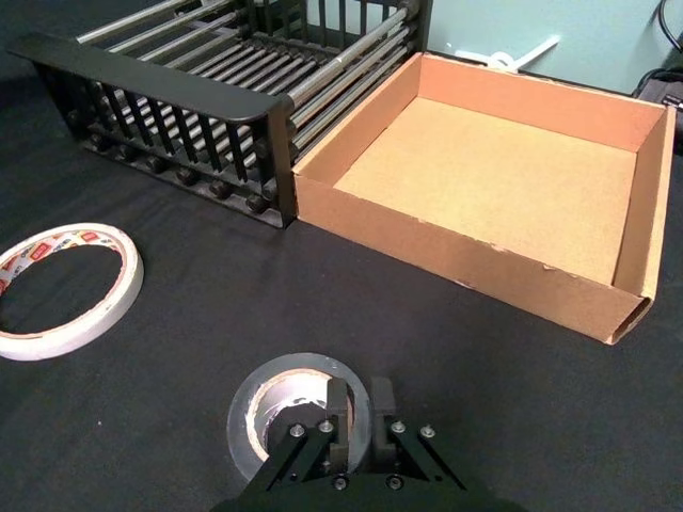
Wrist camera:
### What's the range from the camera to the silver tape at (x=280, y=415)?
18.3 centimetres

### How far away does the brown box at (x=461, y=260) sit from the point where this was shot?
23.2 centimetres

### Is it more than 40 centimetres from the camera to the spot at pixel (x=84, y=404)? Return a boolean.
false

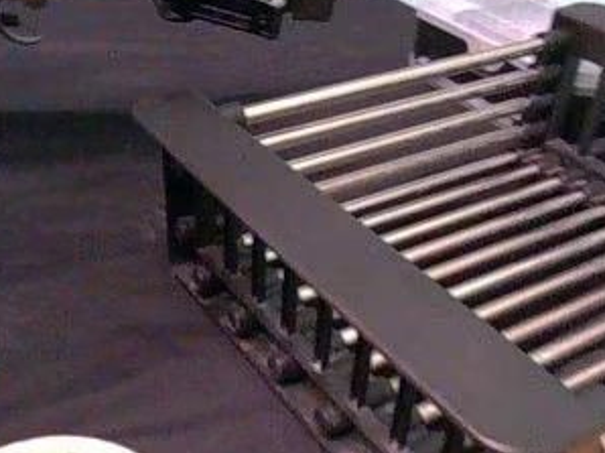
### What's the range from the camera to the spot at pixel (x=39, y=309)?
34.7 centimetres

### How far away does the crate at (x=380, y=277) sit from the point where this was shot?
22.7 centimetres

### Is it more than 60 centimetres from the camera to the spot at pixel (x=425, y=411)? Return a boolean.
false

